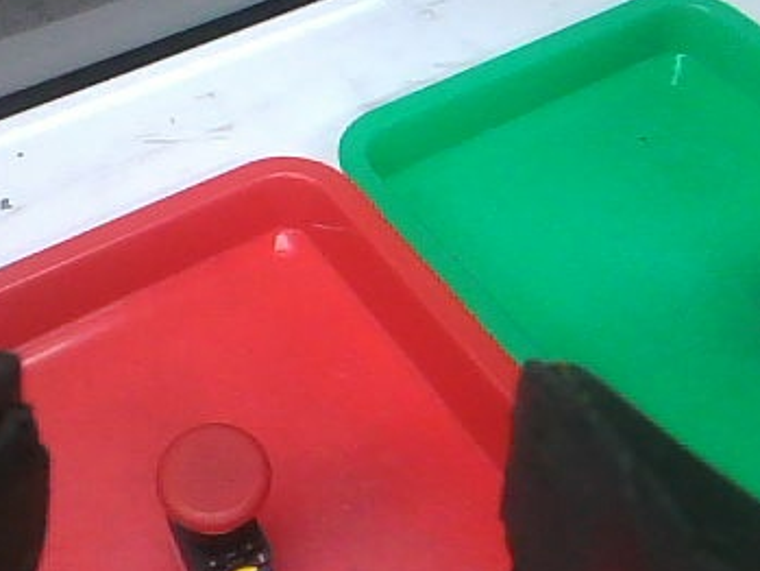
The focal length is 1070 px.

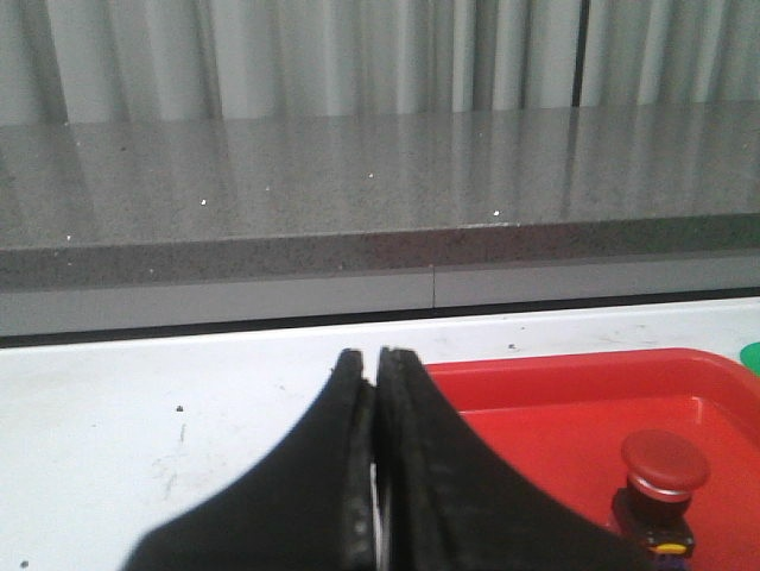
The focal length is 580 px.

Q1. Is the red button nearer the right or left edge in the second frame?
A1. right

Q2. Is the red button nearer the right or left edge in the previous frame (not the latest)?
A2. left

